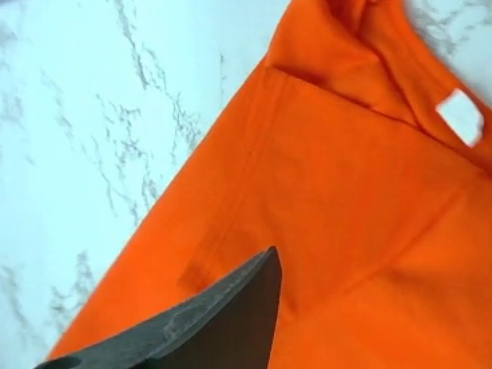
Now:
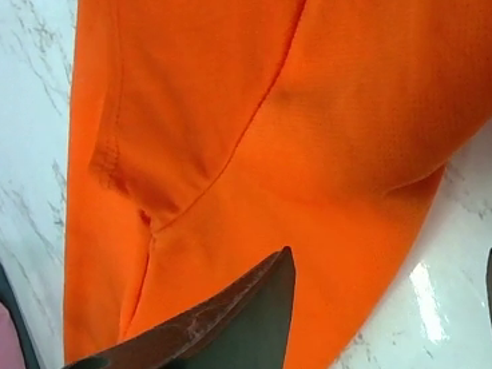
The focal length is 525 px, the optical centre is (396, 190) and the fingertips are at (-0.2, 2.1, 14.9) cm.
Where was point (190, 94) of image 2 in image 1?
[300, 248]
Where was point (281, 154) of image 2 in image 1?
[380, 315]
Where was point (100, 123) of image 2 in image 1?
[199, 245]
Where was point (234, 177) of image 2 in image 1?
[324, 320]
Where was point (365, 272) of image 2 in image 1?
out of view
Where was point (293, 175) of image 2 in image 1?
[390, 329]
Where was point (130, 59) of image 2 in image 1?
[247, 207]
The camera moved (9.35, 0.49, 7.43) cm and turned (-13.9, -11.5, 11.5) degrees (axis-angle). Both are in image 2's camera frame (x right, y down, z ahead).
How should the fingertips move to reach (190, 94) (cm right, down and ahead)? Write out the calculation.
Match in image 1: (300, 248)
Lens distortion: small
Without the rotation = (300, 248) rotated by (13.9, 11.5, -11.5) degrees = (407, 128)
Parallax in x = 407 - 190 = 217 px
Pixels from centre = 407 - 396 = 11 px
Depth = (focal length * move right - pixels from centre * move ahead) / parallax = (525 * 9.35 - 11 * 7.43) / 217 = (4908.75 - 81.73) / 217 = 4827.02 / 217 = 22.2 cm
Right of the camera = (x - centre x) * depth / focal length = (190 - 396) * 22.2 / 525 = -8.7 cm
Down from the camera = (y - centre y) * depth / focal length = (94 - 190) * 22.2 / 525 = -4.1 cm
From the fingertips = (right, down, depth) - fingertips = (-8.7, -4.1, 22.2) - (-0.2, 2.1, 14.9) = (-8.5, -6.2, 7.3) cm
Between the fingers? no
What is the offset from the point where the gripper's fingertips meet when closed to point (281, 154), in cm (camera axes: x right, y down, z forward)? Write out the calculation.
Match in image 1: (380, 315)
Lens distortion: small
Without the rotation = (380, 315) rotated by (13.9, 11.5, -11.5) degrees = (498, 177)
Parallax in x = 498 - 281 = 217 px
Pixels from centre = 498 - 396 = 102 px
Depth = (focal length * move right - pixels from centre * move ahead) / parallax = (525 * 9.35 - 102 * 7.43) / 217 = (4908.75 - 757.86) / 217 = 4150.89 / 217 = 19.1 cm
Right of the camera = (x - centre x) * depth / focal length = (281 - 396) * 19.1 / 525 = -4.2 cm
Down from the camera = (y - centre y) * depth / focal length = (154 - 190) * 19.1 / 525 = -1.3 cm
From the fingertips = (right, down, depth) - fingertips = (-4.2, -1.3, 19.1) - (-0.2, 2.1, 14.9) = (-4.0, -3.4, 4.2) cm
Between the fingers? no
